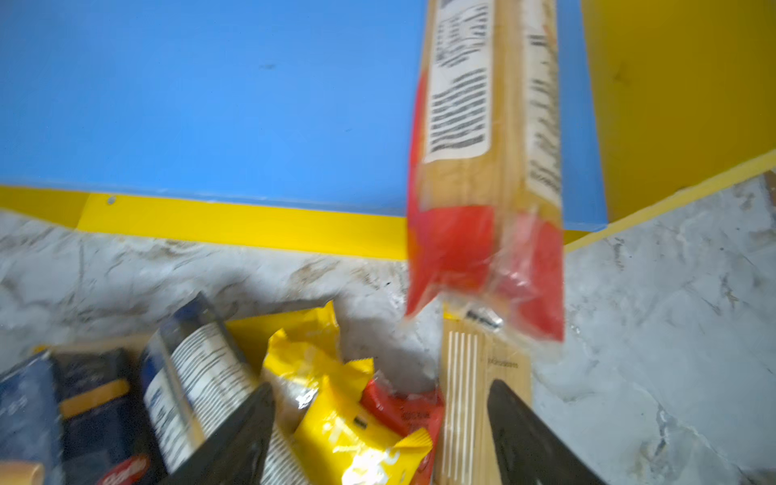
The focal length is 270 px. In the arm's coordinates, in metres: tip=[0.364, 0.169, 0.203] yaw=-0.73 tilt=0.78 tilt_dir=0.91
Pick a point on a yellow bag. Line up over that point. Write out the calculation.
Yellow bag: pixel (348, 450)
Where the gripper would land: (391, 356)
Offset right in the image ≈ -0.027 m
Offset up in the image ≈ -0.051 m
Image right, in the arm's axes = (cos(yaw), sin(yaw)) = (cos(-0.73), sin(-0.73)) = (0.745, -0.667)
Image up, in the arm's axes = (-sin(yaw), cos(yaw)) = (0.667, 0.745)
Move = offset right × image right + offset up × image up = -0.027 × (0.745, -0.667) + (-0.051) × (0.667, 0.745) = (-0.054, -0.020) m
Goal = tip + move = (0.364, 0.169) + (-0.054, -0.020) = (0.310, 0.149) m
Length of the move = √((-0.054)² + (-0.020)²) = 0.058 m
Already lined up (within 0.02 m)? 0.058 ≥ 0.02, so no
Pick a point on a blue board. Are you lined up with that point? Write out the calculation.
Blue board: pixel (246, 102)
Where the gripper would land: (391, 356)
Offset right in the image ≈ -0.092 m
Offset up in the image ≈ 0.159 m
Image right, in the arm's axes = (cos(yaw), sin(yaw)) = (cos(-0.73), sin(-0.73)) = (0.745, -0.667)
Image up, in the arm's axes = (-sin(yaw), cos(yaw)) = (0.667, 0.745)
Move = offset right × image right + offset up × image up = -0.092 × (0.745, -0.667) + 0.159 × (0.667, 0.745) = (0.038, 0.180) m
Goal = tip + move = (0.364, 0.169) + (0.038, 0.180) = (0.402, 0.349) m
Length of the move = √(0.038² + 0.180²) = 0.184 m
Lined up (within 0.02 m)? 0.184 ≥ 0.02, so no
